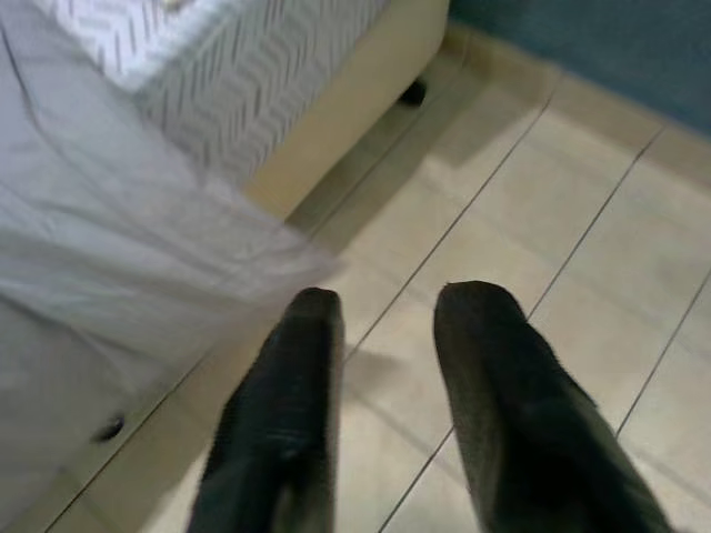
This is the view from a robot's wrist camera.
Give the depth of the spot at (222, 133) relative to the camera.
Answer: 476 millimetres
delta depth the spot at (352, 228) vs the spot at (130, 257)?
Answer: 429 millimetres
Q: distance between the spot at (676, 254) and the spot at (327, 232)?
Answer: 617 millimetres
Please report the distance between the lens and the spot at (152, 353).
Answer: 449 millimetres
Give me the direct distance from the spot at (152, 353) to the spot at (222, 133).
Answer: 238 millimetres
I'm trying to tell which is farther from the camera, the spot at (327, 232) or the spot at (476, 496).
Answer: the spot at (327, 232)
